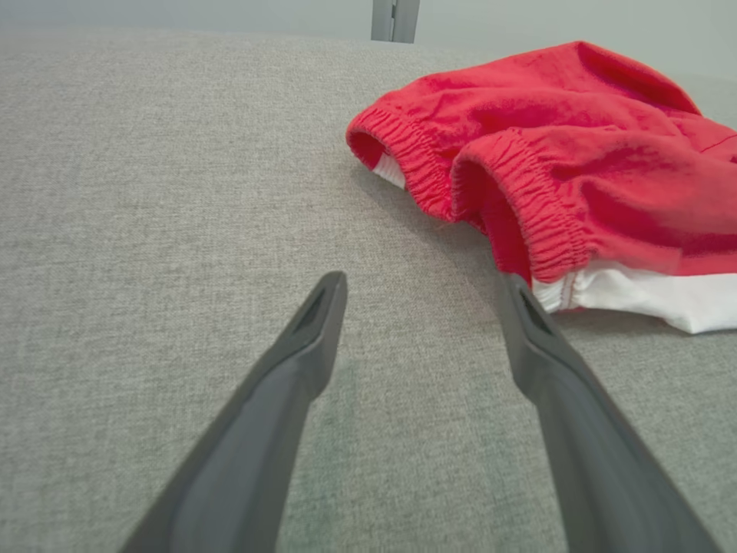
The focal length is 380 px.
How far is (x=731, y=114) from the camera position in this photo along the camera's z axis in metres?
0.329

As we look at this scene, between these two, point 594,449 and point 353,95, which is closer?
point 594,449

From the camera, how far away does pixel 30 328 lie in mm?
133

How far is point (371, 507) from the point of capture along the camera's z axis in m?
0.111

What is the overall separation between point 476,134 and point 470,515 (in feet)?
0.462

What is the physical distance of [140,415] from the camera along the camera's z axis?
0.121 metres

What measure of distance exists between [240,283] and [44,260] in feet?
0.240

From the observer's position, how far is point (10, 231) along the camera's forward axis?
0.511 feet

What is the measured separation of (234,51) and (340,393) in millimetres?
271

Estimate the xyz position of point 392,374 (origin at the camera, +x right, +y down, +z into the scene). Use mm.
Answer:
(9, 35, 133)

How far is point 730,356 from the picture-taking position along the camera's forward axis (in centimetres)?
14.4

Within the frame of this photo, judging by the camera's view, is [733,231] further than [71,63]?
No

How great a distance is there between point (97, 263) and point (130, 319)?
3.1 centimetres

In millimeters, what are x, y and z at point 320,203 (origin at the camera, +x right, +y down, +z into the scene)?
(-22, -34, 177)

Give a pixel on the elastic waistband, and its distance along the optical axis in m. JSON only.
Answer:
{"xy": [525, 207], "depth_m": 0.118}

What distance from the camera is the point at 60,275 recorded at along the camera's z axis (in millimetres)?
146

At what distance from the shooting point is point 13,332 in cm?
13.2

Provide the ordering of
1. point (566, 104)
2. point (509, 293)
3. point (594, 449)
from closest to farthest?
point (594, 449) → point (509, 293) → point (566, 104)
